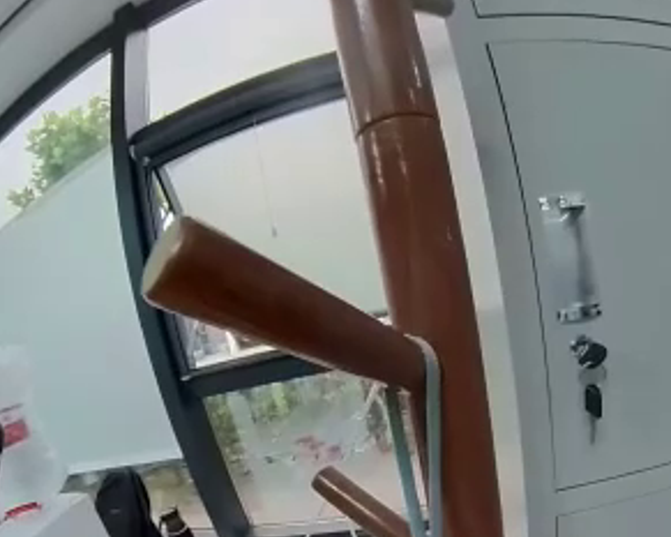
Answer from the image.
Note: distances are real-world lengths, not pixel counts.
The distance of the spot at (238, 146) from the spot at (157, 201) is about 0.352 meters.
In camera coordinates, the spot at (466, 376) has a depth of 0.114 meters.
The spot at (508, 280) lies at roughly 0.273 meters from the camera.
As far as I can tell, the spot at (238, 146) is 1.298 meters from the camera.
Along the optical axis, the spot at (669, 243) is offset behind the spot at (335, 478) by 0.059 meters.
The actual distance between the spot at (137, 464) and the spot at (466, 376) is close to 1.584 meters.
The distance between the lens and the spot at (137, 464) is 1.222 meters.
